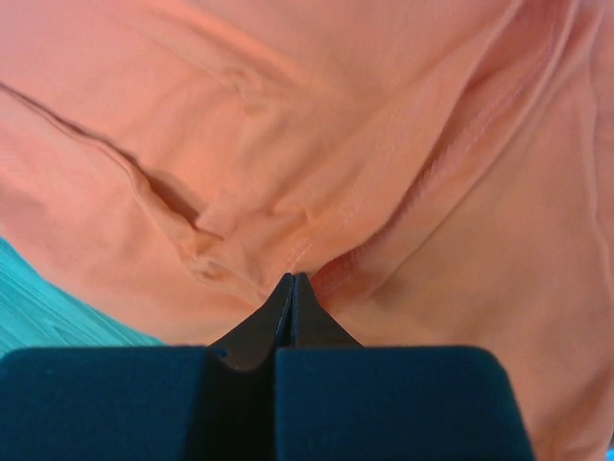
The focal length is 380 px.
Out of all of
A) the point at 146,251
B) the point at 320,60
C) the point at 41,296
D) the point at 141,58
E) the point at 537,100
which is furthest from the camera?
the point at 41,296

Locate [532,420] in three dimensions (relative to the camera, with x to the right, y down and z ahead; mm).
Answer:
(94, 78, 157)

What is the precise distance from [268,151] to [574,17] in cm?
11.4

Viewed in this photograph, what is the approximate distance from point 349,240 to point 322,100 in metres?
0.06

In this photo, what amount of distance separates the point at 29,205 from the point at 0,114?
5.3 centimetres

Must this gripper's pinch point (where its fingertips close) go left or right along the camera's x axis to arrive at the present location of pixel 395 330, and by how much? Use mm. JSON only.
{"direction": "right", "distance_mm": 44}

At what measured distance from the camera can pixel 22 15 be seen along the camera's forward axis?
0.19 meters

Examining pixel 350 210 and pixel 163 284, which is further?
pixel 163 284

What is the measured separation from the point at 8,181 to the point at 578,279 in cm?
30.8

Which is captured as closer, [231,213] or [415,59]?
[415,59]

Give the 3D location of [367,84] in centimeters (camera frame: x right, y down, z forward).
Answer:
(2.3, -5.7, 14.5)

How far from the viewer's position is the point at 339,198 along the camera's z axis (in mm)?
159

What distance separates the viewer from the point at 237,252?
17.8 cm

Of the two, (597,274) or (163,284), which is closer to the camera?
(597,274)

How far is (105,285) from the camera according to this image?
22.3 cm

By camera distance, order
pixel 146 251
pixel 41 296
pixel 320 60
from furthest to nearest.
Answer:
1. pixel 41 296
2. pixel 146 251
3. pixel 320 60

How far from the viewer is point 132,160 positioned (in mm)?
196

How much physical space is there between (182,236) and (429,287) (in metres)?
0.12

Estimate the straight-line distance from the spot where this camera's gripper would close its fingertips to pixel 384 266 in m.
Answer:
0.04

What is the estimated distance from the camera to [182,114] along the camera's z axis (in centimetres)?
17.7

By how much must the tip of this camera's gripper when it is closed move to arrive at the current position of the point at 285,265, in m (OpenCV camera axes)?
(-0.005, -0.005, 0.022)

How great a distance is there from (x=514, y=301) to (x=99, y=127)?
8.44 inches

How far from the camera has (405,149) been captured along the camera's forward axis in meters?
0.14

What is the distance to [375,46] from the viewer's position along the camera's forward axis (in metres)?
0.14

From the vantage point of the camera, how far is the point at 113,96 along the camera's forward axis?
188 mm

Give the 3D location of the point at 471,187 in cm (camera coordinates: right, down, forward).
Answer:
(6.0, -1.7, 14.0)

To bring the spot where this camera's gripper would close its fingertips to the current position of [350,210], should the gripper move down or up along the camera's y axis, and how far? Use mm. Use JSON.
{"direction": "up", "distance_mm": 28}
